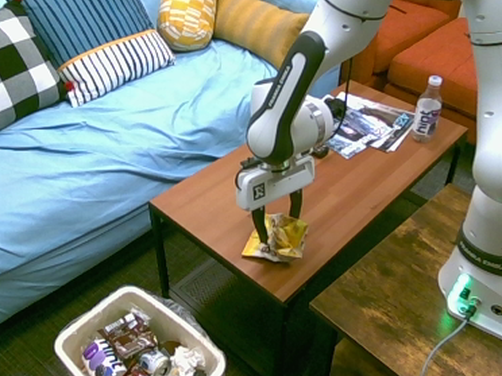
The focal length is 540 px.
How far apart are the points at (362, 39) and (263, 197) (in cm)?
39.5
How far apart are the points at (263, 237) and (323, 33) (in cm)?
48.5
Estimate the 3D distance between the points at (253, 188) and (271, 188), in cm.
5.2
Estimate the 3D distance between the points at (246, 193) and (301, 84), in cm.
28.9
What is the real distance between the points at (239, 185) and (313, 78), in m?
0.298
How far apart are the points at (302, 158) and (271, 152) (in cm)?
20.5
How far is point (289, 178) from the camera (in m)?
1.132
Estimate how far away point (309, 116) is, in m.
0.973
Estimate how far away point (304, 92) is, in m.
0.878
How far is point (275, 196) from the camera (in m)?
1.116
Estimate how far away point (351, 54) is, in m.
0.875
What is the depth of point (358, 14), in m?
0.825
